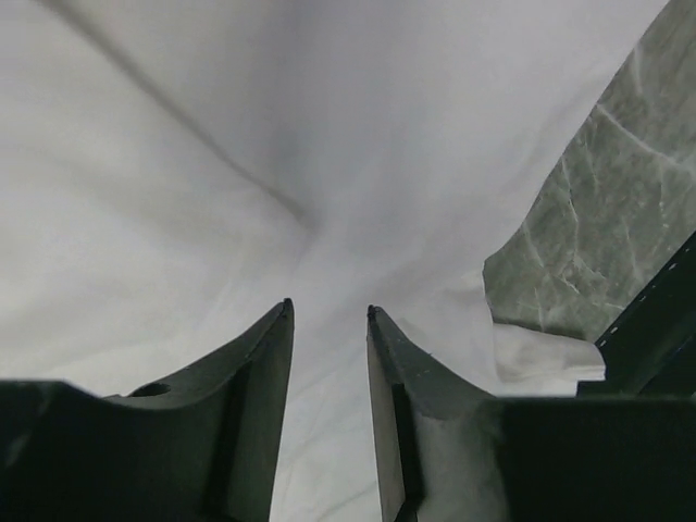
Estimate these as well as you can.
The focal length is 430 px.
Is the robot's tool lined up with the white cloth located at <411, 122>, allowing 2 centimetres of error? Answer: No
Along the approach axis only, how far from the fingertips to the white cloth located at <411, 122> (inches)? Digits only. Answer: 3.4
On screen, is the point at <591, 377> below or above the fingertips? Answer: Below
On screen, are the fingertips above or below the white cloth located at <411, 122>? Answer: Below
